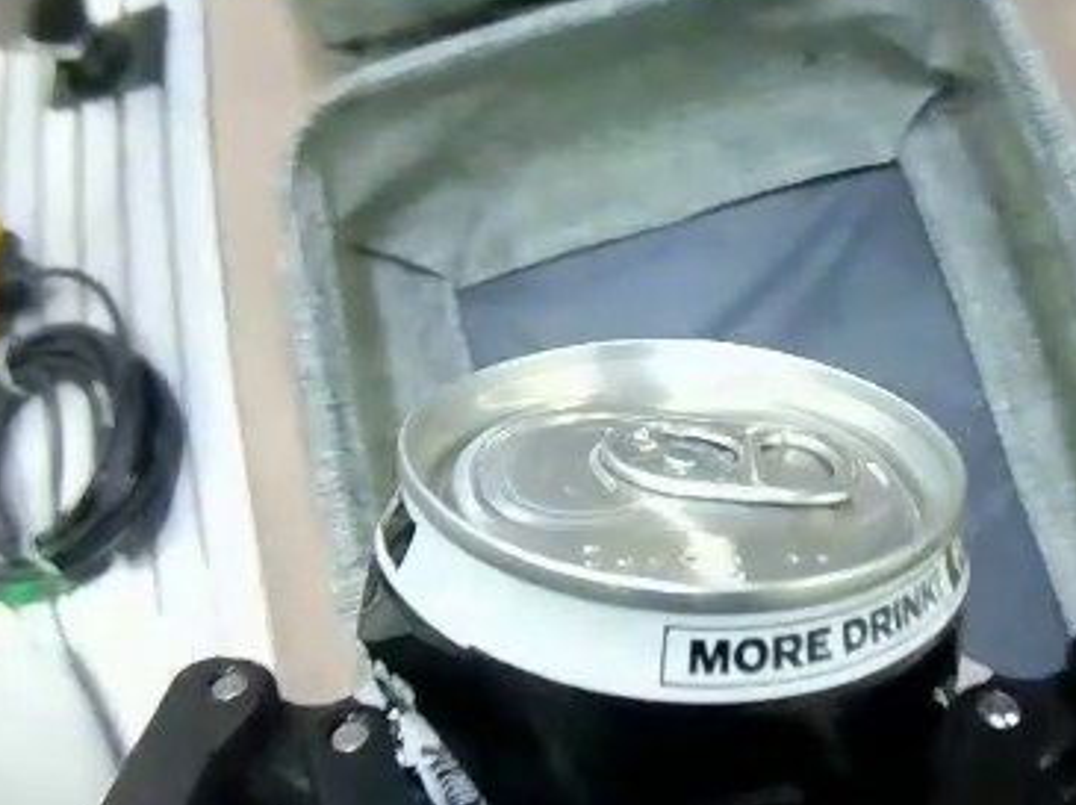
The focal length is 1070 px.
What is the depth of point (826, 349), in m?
0.34
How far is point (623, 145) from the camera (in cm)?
36.3
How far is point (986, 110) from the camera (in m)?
0.33
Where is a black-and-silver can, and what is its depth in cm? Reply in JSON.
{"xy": [670, 579], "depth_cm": 9.9}
